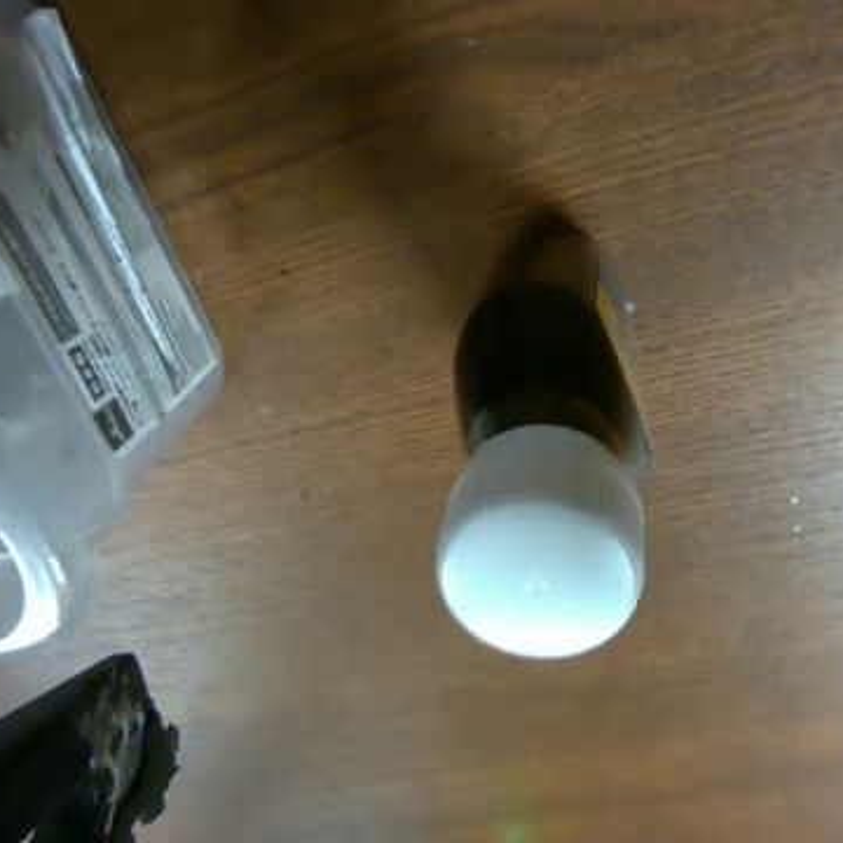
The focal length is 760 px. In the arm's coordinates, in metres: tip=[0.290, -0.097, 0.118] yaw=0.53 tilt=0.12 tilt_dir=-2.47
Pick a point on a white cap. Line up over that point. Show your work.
White cap: pixel (542, 530)
Spot straight below the gripper: (492, 613)
Gap right in the image: about 0.007 m
Gap up in the image: about 0.013 m
Image right, in the arm's axes = (cos(yaw), sin(yaw)) = (cos(0.53), sin(0.53)) = (0.863, 0.506)
Image up, in the arm's axes = (-sin(yaw), cos(yaw)) = (-0.506, 0.863)
Move = gap right * image right + gap up * image up = 0.007 * (0.863, 0.506) + 0.013 * (-0.506, 0.863) = (-0.001, 0.015) m
New position = tip + move = (0.290, -0.097) + (-0.001, 0.015) = (0.289, -0.082) m
Length of the move = sqrt((-0.001)^2 + 0.015^2) = 0.015 m
Lined up to begin with (within 0.02 m)? 0.015 < 0.02, so yes
